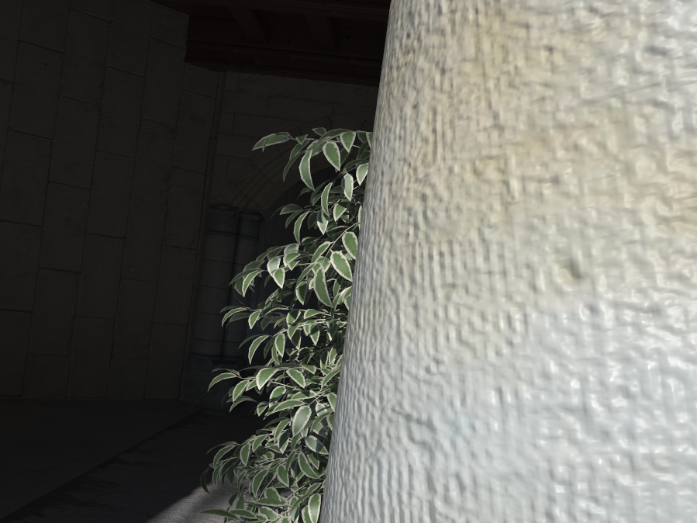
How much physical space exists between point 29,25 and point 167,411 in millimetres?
3149

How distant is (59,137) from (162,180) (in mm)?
885

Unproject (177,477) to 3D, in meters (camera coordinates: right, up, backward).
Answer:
(-0.98, -1.23, -3.85)

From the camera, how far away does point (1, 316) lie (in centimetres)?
516

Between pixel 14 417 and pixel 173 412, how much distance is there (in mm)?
1260

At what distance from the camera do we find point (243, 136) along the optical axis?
6.02 m

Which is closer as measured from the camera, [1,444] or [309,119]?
[1,444]

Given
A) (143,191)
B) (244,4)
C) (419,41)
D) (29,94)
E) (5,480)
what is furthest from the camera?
(143,191)

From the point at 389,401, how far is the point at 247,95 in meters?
6.07

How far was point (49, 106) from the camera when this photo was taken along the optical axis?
5.32 meters

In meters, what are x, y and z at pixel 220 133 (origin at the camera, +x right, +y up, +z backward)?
(-1.12, 1.11, -6.04)

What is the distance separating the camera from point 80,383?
18.2 feet

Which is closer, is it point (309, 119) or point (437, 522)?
point (437, 522)

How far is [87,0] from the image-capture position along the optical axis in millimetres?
5461

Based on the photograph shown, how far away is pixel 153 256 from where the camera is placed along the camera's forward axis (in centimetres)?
587

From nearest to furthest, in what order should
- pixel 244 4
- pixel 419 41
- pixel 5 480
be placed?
1. pixel 419 41
2. pixel 5 480
3. pixel 244 4

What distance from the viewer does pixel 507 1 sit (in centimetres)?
20

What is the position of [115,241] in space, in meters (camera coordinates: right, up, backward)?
(-1.93, 0.16, -5.66)

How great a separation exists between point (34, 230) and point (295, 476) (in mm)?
4628

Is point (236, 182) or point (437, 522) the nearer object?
point (437, 522)

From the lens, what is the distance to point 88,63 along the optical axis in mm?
5484

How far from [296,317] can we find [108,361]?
471 centimetres

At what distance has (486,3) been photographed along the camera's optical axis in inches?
8.2
